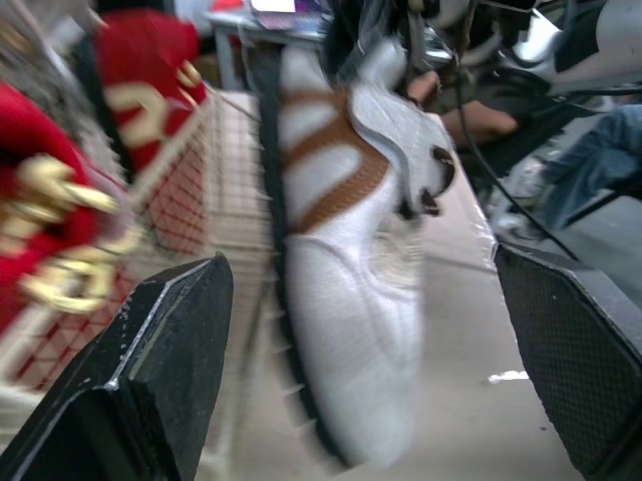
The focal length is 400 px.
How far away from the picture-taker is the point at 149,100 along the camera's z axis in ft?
0.776

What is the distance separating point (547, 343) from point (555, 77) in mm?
336

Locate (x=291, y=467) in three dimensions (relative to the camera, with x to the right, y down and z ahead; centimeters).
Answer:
(-1.8, 13.0, 22.1)

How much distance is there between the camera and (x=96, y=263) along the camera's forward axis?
0.465 ft

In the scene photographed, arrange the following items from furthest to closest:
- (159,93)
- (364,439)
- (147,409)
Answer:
(159,93), (364,439), (147,409)

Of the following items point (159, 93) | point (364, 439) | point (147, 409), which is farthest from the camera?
point (159, 93)

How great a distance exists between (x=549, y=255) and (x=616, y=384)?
3.1cm

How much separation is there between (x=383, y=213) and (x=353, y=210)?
0.012m

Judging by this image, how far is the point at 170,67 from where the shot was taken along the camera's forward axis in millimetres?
234

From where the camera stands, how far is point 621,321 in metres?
0.061

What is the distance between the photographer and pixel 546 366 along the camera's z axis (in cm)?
7.9

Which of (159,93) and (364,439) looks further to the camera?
(159,93)

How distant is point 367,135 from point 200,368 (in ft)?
0.321

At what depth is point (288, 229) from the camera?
5.29 inches

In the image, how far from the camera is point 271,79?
152 millimetres

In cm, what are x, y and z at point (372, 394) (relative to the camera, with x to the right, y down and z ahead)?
(1.5, 4.8, 11.9)

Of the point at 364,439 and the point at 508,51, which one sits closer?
the point at 364,439

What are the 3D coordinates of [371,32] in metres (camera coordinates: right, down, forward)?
(0.021, -0.088, 0.165)

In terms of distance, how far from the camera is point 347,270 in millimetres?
123

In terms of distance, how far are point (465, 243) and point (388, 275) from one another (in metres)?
0.311

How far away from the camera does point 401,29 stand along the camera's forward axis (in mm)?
173

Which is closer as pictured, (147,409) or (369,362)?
(147,409)

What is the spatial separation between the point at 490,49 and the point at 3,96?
30.8 cm
